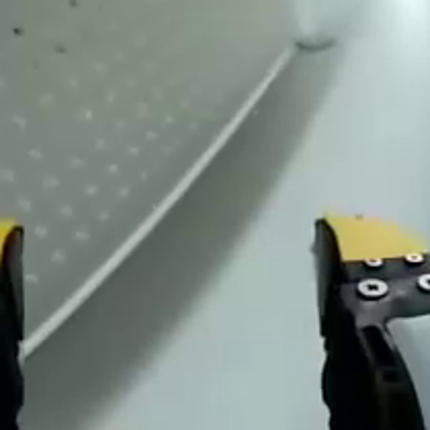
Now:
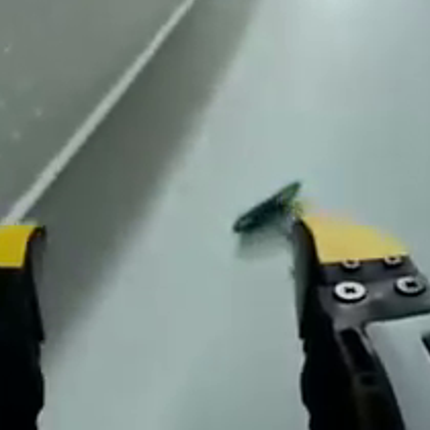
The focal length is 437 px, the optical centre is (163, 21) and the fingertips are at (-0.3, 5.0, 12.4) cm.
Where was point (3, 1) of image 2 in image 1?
[109, 56]
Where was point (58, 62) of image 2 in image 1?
[162, 113]
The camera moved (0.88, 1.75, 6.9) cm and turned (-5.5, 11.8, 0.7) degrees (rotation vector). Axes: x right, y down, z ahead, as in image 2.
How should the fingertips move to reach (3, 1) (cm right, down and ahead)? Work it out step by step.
In image 1: (109, 56)
Lens distortion: too large to triangulate
Depth by eye: about 26.8 cm
Right of the camera: about -10.3 cm
Down from the camera: about -1.3 cm
From the fingertips = (right, down, depth) - fingertips = (-10.3, -1.3, 26.8) - (-0.3, 5.0, 12.4) = (-10.0, -6.3, 14.4) cm
Between the fingers? no
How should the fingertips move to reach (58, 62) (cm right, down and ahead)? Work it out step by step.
In image 1: (162, 113)
Lens distortion: too large to triangulate
Depth by eye: about 31.5 cm
Right of the camera = (x - centre x) * depth / focal length = (58 - 163) * 31.5 / 437 = -7.6 cm
Down from the camera = (y - centre y) * depth / focal length = (62 - 21) * 31.5 / 437 = 3.0 cm
From the fingertips = (right, down, depth) - fingertips = (-7.6, 3.0, 31.5) - (-0.3, 5.0, 12.4) = (-7.3, -2.0, 19.1) cm
Between the fingers? no
